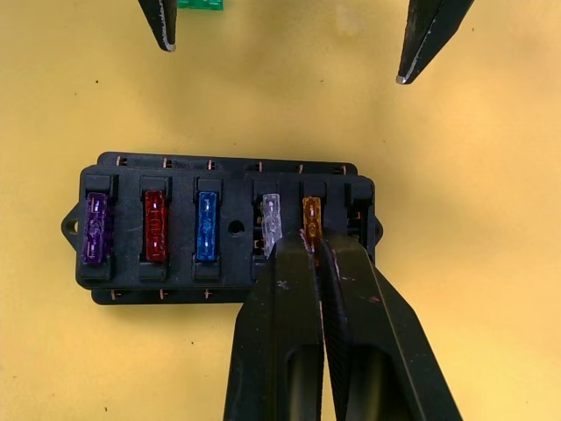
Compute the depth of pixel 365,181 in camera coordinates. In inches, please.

Around 4.3 inches.

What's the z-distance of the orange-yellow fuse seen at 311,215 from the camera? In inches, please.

Around 4.0 inches.

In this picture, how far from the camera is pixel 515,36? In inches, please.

Around 5.9 inches.

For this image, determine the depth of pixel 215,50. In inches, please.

Around 5.1 inches.

